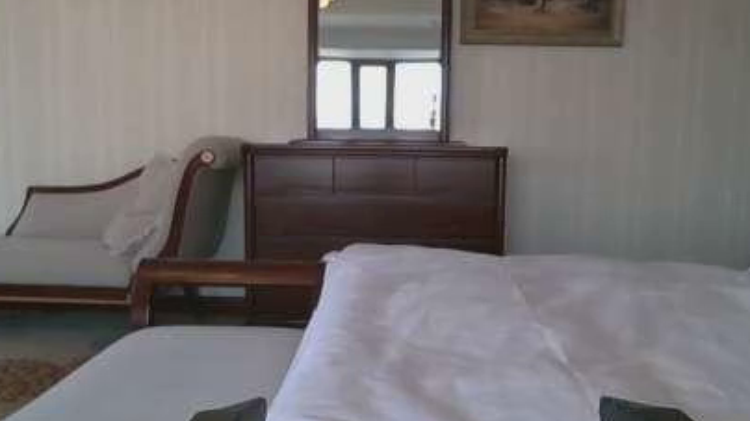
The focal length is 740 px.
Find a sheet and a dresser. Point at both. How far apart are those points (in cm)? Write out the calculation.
Sheet: at (442, 360), depth ≈ 85.2 cm
Dresser: at (320, 197), depth ≈ 323.4 cm
Offset in the image plane ≈ 52.2 cm
Depth offset = 323.4 - 85.2 = 238.2 cm
Total distance = √(offset in the image plane² + depth offset²) = √(52.2² + 238.2²) = 243.9 cm
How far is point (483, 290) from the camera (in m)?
1.218
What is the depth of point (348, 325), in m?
1.057
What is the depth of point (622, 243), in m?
3.729
